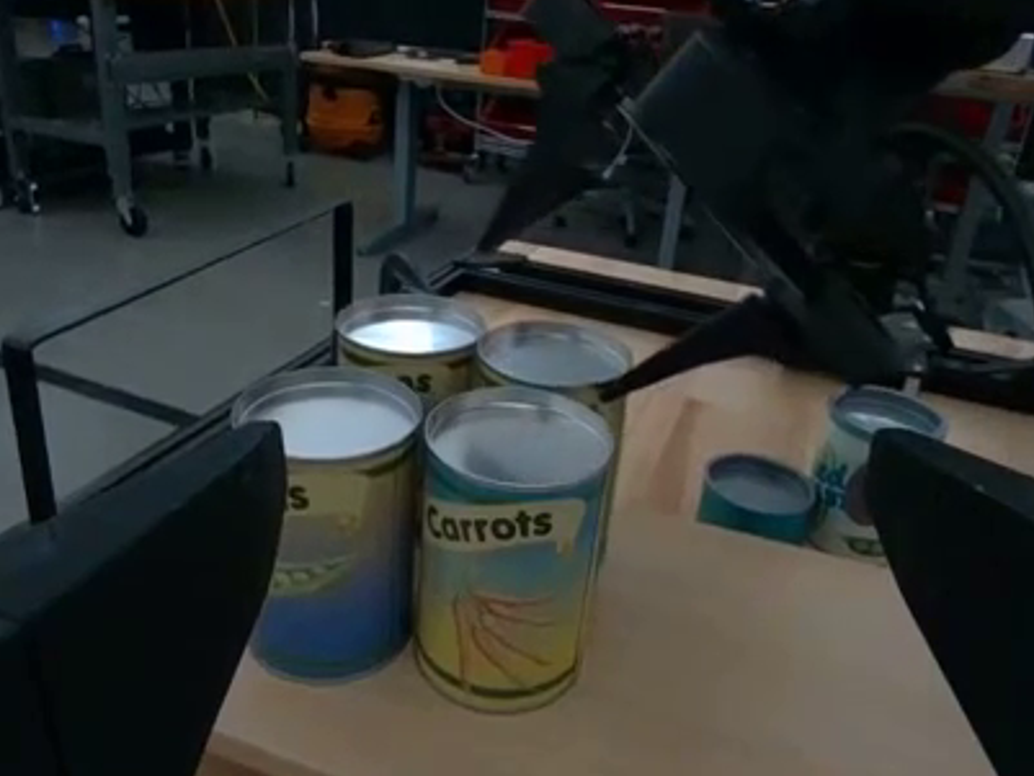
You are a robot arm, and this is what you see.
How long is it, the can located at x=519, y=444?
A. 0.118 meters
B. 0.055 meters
A
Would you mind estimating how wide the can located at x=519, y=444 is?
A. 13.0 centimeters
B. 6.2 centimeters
B
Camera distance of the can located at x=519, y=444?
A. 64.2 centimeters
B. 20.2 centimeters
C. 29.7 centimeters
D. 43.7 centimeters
C
